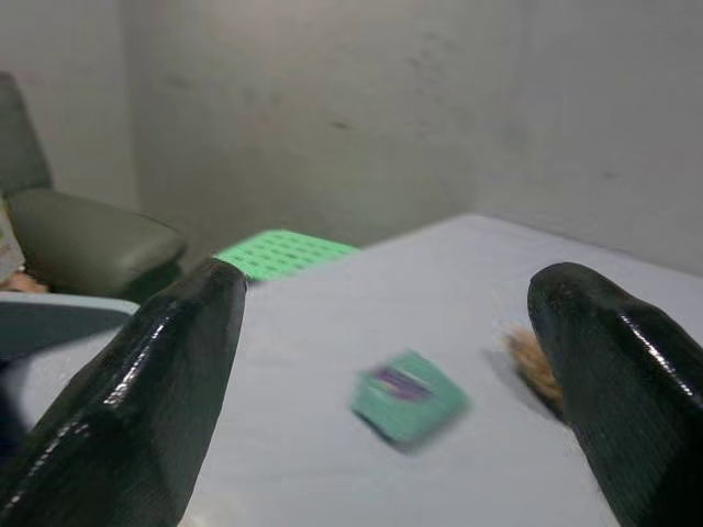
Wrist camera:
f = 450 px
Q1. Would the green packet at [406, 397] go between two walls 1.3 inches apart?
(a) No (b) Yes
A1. (a)

